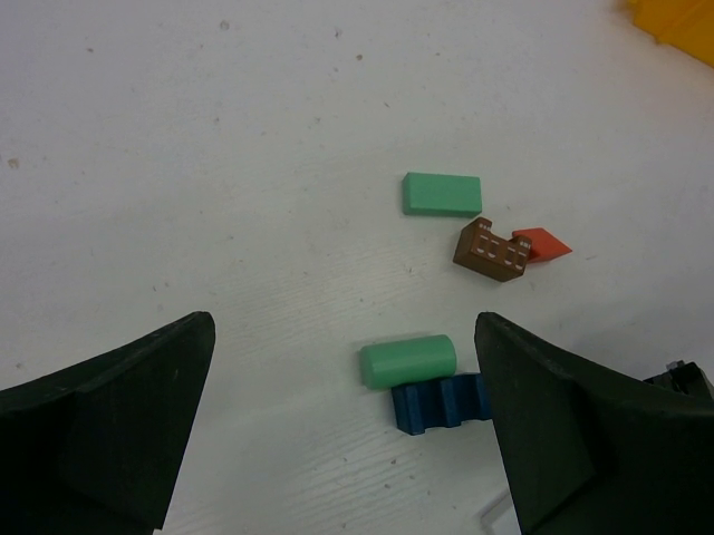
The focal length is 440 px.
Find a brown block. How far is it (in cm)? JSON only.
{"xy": [492, 250], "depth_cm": 31.0}
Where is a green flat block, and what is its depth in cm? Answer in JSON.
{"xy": [442, 194], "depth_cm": 32.9}
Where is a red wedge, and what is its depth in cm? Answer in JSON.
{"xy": [541, 243], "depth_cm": 33.1}
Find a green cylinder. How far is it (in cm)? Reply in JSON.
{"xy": [406, 360], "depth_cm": 28.1}
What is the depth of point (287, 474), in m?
0.275
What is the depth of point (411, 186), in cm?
32.4
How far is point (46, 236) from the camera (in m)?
0.275
